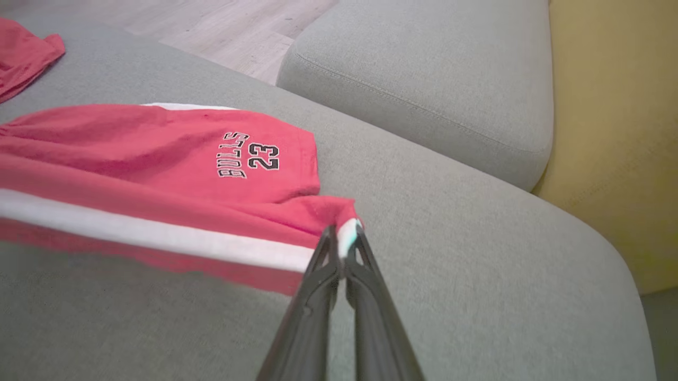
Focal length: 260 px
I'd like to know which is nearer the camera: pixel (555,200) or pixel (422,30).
pixel (555,200)

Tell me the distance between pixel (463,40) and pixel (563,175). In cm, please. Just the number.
34.5

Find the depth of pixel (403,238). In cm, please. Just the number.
26.6

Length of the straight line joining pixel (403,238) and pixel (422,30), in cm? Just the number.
50.3

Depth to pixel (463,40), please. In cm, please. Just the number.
54.9

